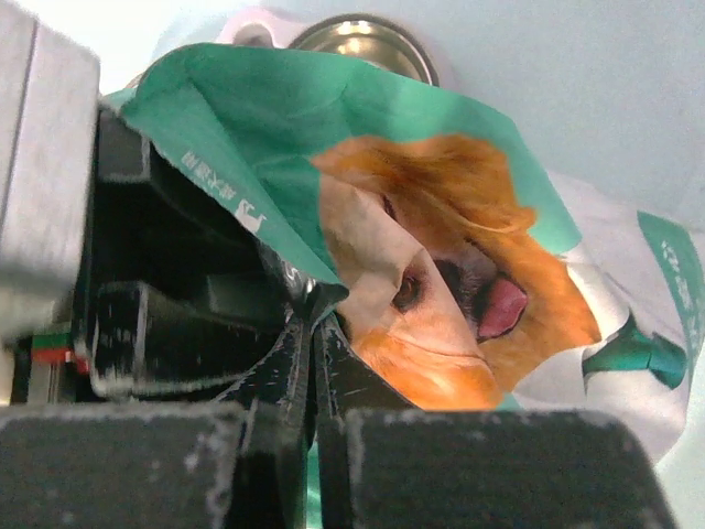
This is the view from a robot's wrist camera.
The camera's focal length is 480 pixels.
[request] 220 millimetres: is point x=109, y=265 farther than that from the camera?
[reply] no
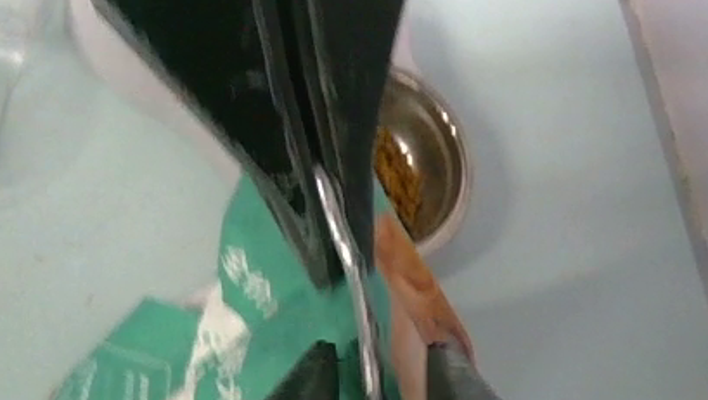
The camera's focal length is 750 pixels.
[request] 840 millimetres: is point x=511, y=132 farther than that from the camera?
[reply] no
